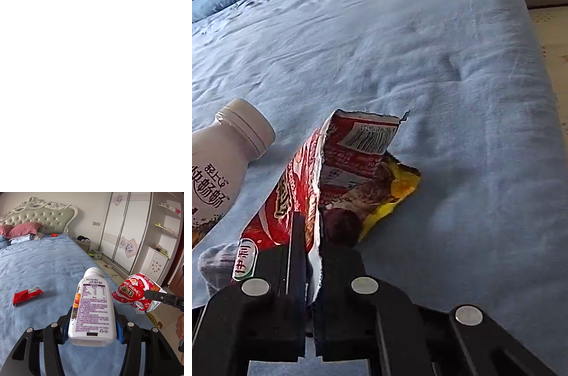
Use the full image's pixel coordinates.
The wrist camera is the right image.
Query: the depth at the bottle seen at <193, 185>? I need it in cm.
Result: About 17 cm
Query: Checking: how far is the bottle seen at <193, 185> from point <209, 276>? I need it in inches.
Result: About 3 in
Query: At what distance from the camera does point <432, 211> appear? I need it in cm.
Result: About 26 cm
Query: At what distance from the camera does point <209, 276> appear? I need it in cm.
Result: About 22 cm
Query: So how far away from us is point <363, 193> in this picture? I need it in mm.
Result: About 280 mm
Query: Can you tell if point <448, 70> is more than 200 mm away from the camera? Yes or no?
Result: Yes
